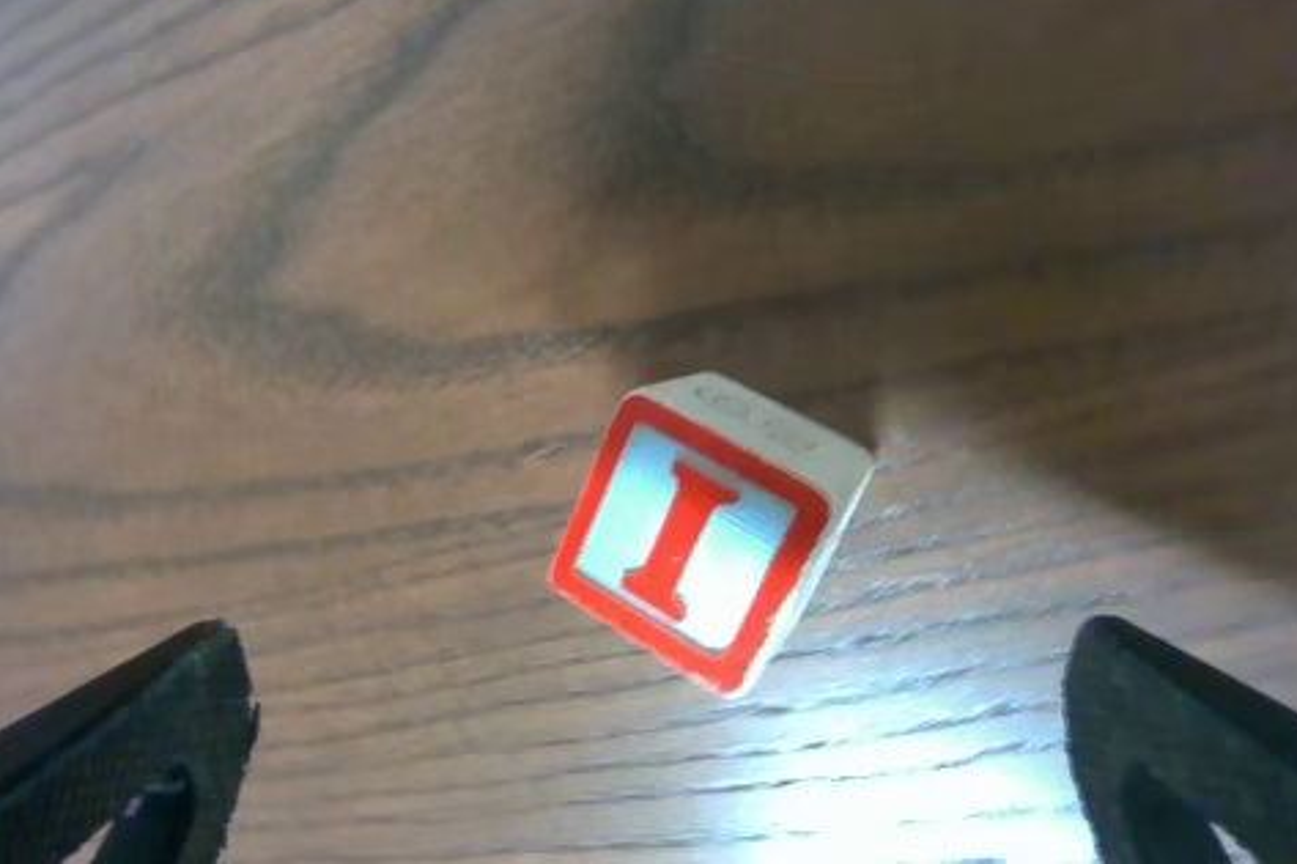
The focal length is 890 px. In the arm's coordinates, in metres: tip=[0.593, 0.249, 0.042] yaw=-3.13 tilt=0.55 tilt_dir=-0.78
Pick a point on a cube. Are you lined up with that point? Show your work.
Cube: pixel (725, 484)
Going straight down, the gripper lands at: (699, 643)
Offset right in the picture ≈ 0.003 m
Offset up in the picture ≈ 0.020 m
Picture right, in the arm's axes = (cos(yaw), sin(yaw)) = (cos(-3.13), sin(-3.13)) = (-1.000, -0.012)
Picture up, in the arm's axes = (-sin(yaw), cos(yaw)) = (0.012, -1.000)
Move = offset right * picture right + offset up * picture up = 0.003 * (-1.000, -0.012) + 0.020 * (0.012, -1.000) = (-0.003, -0.020) m
Target = tip + move = (0.593, 0.249) + (-0.003, -0.020) = (0.590, 0.229) m
Length of the move = sqrt((-0.003)^2 + (-0.020)^2) = 0.02022 m
Lined up (within 0.02 m)? 0.02022 >= 0.02, so no
